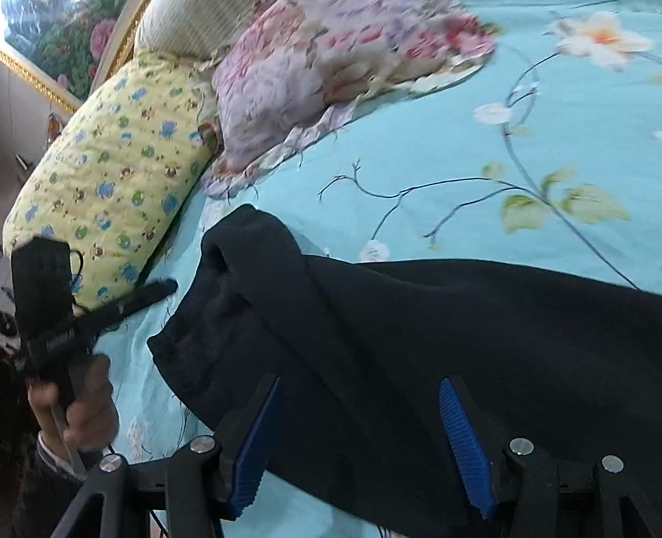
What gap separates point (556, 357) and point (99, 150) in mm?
682

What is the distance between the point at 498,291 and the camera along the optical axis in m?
0.15

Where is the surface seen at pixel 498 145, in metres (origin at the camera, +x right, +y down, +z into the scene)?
(0.123, -0.096, 0.215)

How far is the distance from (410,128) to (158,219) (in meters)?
0.44

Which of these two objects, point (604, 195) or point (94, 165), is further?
point (94, 165)

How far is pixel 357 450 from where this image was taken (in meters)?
0.17

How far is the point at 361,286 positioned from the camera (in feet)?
0.64

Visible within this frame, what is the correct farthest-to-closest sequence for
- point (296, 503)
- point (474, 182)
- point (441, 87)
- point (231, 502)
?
1. point (441, 87)
2. point (474, 182)
3. point (296, 503)
4. point (231, 502)

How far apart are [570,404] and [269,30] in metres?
0.52

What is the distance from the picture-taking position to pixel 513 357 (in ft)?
0.43

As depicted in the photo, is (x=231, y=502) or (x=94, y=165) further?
(x=94, y=165)

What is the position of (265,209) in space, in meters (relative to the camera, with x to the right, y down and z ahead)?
(-0.079, -0.072, 0.392)

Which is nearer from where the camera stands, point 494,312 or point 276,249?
point 494,312

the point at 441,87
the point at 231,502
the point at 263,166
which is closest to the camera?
the point at 231,502

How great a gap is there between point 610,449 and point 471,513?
0.07 m

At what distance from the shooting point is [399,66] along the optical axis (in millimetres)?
320

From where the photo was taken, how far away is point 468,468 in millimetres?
72

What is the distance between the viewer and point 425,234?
22.1 centimetres

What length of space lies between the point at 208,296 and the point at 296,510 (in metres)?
0.26

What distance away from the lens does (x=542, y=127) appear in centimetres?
19.5

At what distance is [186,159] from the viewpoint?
1.702 feet

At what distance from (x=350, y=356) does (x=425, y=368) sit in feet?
0.14

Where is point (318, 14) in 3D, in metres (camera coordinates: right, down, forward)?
(-0.024, -0.327, 0.333)
